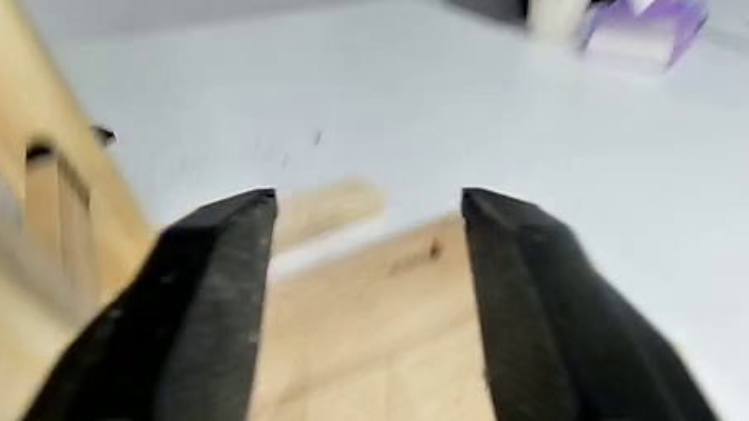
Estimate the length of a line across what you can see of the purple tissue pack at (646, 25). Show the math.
Real size ~ 11.9 cm
Edge pixels: (591, 15), (693, 35)
Size in the image = sqrt((693 - 591)**2 + (35 - 15)**2) = 104 px
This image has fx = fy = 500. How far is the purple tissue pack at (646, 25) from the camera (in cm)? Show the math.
Distance from the camera = focal length * real size / size in the image = 500 * 11.9 / 104 = 57.2 cm
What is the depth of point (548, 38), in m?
0.69
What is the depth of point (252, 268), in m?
0.09
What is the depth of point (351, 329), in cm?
25.3
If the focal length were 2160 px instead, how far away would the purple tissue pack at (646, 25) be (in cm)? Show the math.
Distance from the camera = focal length * real size / size in the image = 2160 * 11.9 / 104 = 247.2 cm
